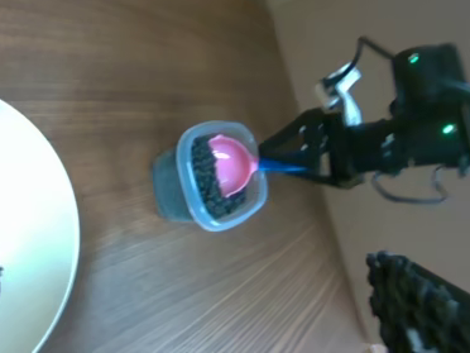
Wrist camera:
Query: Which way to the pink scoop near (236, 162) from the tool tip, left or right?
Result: right
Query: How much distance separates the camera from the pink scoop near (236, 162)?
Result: 510 millimeters
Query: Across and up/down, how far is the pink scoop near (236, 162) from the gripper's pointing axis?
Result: right: 53 millimeters, then down: 192 millimeters
